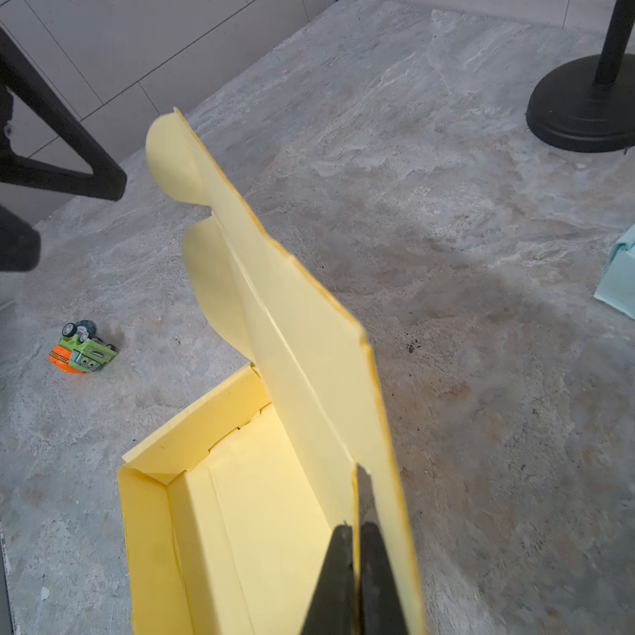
1. The small toy car width? Answer in cm.
Roughly 4.3 cm
2. How far into the scene is the yellow box, counting from the camera? Answer in cm.
Roughly 24.6 cm
